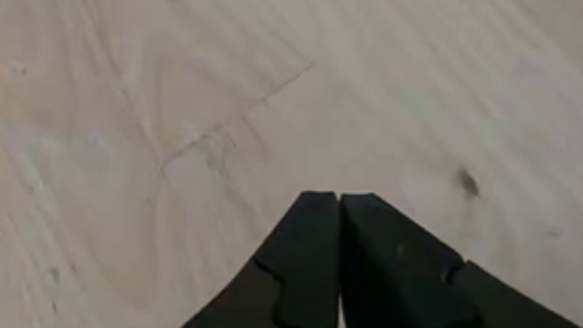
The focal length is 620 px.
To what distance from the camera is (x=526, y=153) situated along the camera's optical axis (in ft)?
0.427

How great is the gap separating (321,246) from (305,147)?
0.217 feet

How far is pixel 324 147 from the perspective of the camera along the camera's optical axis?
14.4 cm

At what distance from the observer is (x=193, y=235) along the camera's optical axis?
0.147 m

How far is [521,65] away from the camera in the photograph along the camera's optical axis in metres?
0.136

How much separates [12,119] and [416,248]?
0.137 m

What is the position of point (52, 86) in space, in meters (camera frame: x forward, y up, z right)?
(0.174, 0.022, -0.069)

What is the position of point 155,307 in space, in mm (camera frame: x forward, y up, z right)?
(144, -33, -31)

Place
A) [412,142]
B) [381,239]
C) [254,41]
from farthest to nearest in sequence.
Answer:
1. [254,41]
2. [412,142]
3. [381,239]

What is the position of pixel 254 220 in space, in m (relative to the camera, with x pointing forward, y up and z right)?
(0.143, -0.013, -0.009)

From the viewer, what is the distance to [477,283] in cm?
7.1

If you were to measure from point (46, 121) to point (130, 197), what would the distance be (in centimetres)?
3.8

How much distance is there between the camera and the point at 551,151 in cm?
12.9

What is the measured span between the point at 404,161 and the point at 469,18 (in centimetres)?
3.8

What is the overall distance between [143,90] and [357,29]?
0.195 ft

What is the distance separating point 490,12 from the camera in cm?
14.2

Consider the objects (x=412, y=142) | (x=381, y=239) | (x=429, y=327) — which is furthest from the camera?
(x=412, y=142)

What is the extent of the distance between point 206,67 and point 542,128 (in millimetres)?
83

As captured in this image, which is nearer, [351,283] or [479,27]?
[351,283]

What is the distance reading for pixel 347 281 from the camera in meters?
0.092

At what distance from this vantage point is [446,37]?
14.4 centimetres

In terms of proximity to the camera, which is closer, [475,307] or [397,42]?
[475,307]
